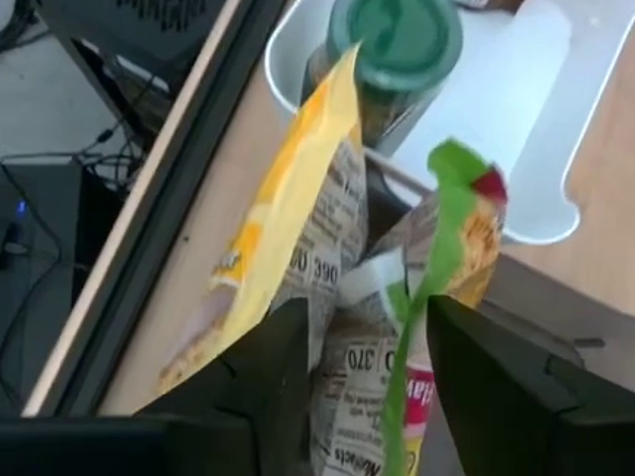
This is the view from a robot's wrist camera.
Pushing the noodle packet at pixel (299, 243) to the white tray at pixel (514, 106) moves it, in depth from the camera, farther
compared to the white tray at pixel (514, 106), the noodle packet at pixel (299, 243) is more to the left in this shot.
In this shot, the vertical image direction of the noodle packet at pixel (299, 243) with respect to the white tray at pixel (514, 106) is down.
